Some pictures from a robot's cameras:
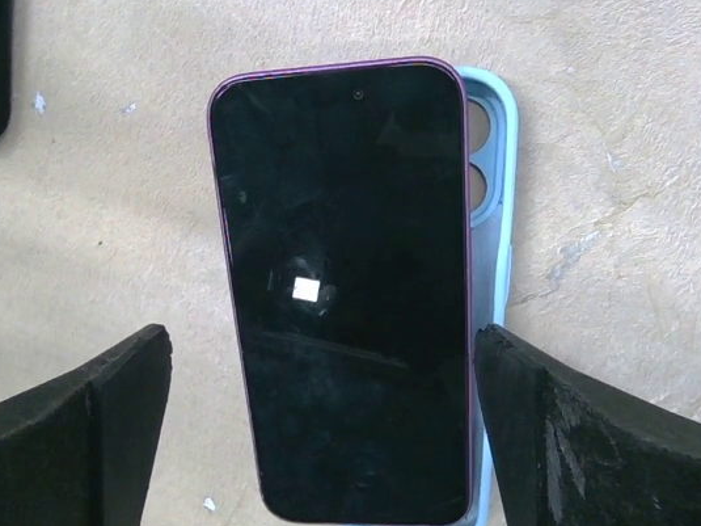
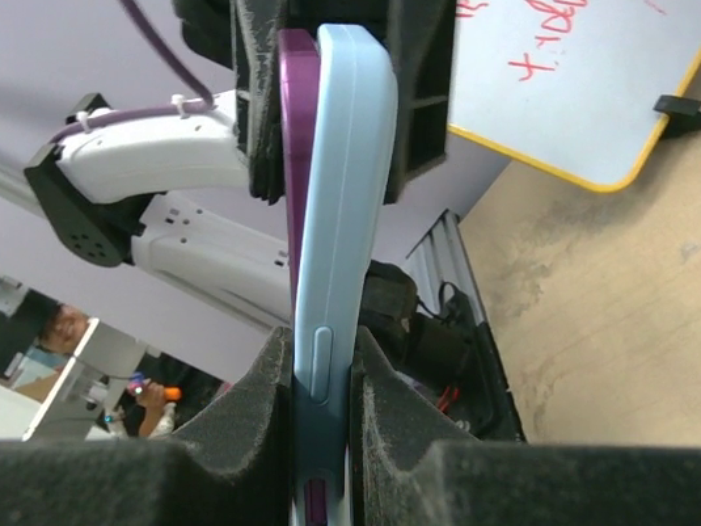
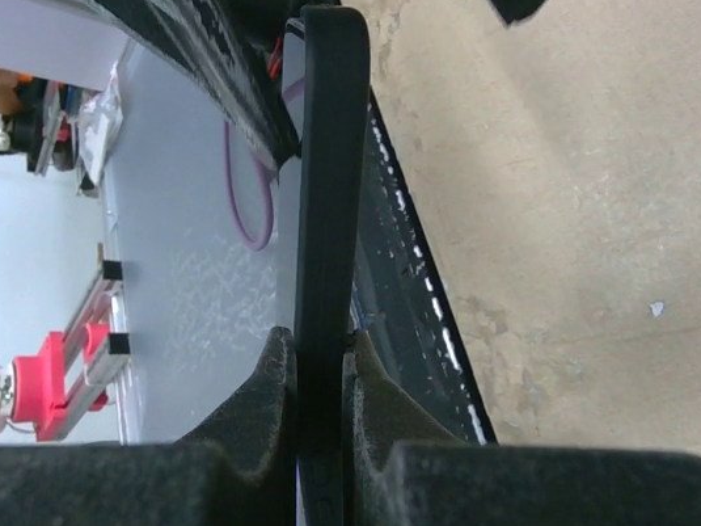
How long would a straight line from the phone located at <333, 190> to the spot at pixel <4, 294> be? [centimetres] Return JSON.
{"value_cm": 276.8}

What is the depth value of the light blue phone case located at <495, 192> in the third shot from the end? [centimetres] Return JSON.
{"value_cm": 16.6}

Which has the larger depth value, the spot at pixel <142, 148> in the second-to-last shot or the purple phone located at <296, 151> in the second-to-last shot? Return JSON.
{"value": "spot at pixel <142, 148> in the second-to-last shot"}

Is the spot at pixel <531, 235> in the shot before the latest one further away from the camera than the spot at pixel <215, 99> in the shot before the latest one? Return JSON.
{"value": true}

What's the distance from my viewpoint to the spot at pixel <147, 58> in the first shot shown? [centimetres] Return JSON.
{"value_cm": 18.7}

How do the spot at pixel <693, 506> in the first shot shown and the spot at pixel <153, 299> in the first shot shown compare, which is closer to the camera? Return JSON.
{"value": "spot at pixel <693, 506> in the first shot shown"}

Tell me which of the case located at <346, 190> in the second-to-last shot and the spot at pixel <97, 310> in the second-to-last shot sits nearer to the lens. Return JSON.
{"value": "case located at <346, 190> in the second-to-last shot"}

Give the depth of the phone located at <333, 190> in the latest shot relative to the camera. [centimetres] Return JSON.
{"value_cm": 10.8}

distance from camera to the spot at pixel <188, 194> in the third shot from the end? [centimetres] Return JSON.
{"value_cm": 19.5}

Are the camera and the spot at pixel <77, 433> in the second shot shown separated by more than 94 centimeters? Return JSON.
{"value": true}

